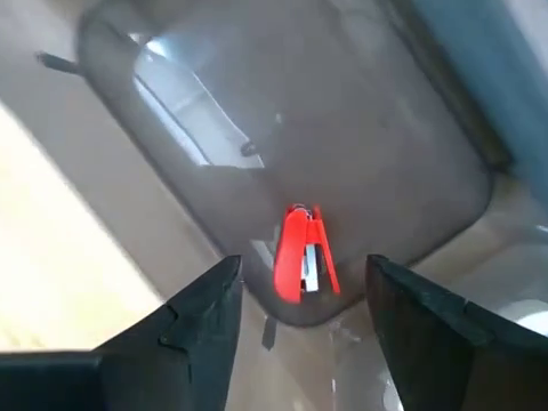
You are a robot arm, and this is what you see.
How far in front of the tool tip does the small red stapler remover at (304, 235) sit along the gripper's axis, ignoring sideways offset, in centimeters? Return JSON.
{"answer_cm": 3.5}
